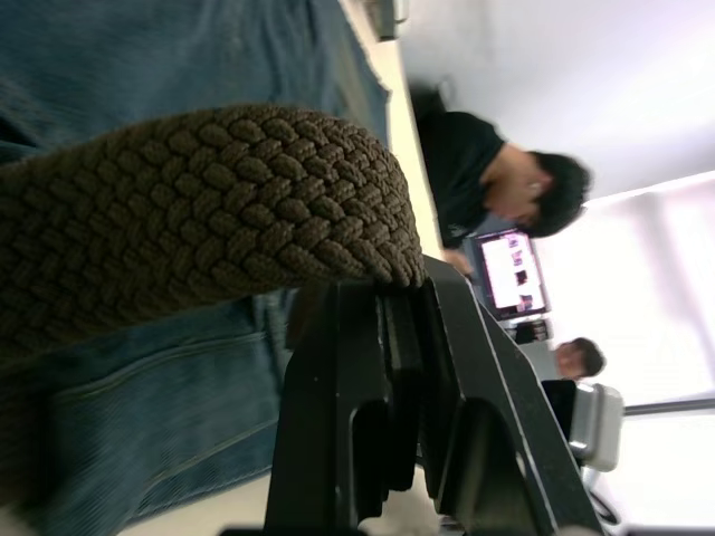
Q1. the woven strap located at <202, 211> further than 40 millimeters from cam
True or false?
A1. True

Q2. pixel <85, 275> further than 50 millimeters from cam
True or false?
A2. True

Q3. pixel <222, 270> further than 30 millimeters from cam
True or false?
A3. True

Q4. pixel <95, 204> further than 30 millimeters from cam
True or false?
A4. True

